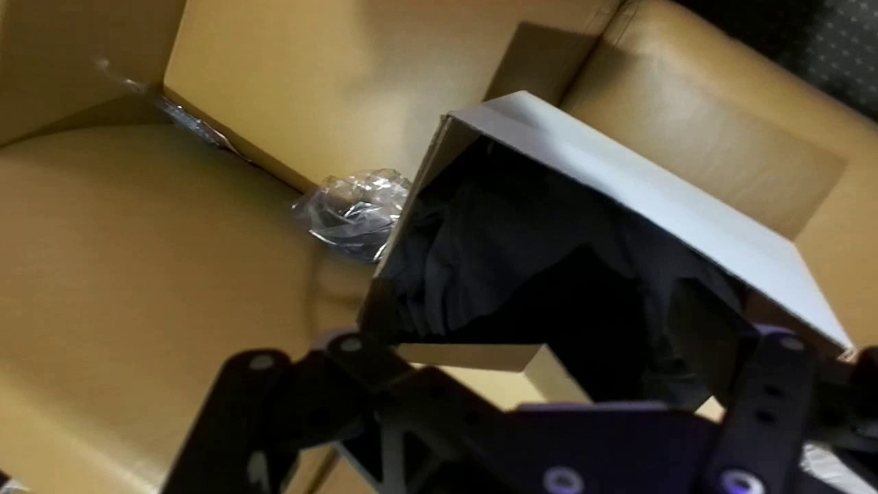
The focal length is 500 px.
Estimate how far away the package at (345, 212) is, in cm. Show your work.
Actual span ~ 12.2 cm
Edges: (331, 244), (365, 171)
Span in pixels = sqrt((365 - 331)**2 + (244 - 171)**2) = 81 px
Distance = focal length * actual span / span in pixels = 500 * 12.2 / 81 = 75.3 cm
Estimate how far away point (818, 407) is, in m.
0.11
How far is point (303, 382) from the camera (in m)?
0.11
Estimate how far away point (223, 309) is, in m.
0.61
